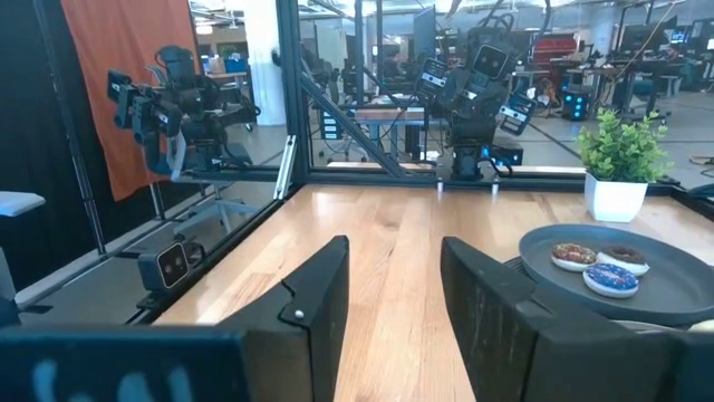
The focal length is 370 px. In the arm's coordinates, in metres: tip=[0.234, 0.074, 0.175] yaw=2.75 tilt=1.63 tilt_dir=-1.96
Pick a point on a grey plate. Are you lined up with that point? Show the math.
Grey plate: at (673, 299)
Going straight down, the gripper lands: below the image
Error right in the image ≈ 0.315 m
Error up in the image ≈ 0.233 m
Image right, in the arm's axes = (cos(yaw), sin(yaw)) = (cos(2.75), sin(2.75)) = (-0.924, 0.382)
Image up, in the arm's axes = (-sin(yaw), cos(yaw)) = (-0.382, -0.924)
Move = error right · image right + error up · image up = 0.315 · (-0.924, 0.382) + 0.233 · (-0.382, -0.924) = (-0.380, -0.095) m
New position = tip + move = (0.234, 0.074) + (-0.380, -0.095) = (-0.146, -0.021) m
Length of the move = √((-0.380)² + (-0.095)²) = 0.392 m
Lined up (within 0.02 m)? 0.392 ≥ 0.02, so no
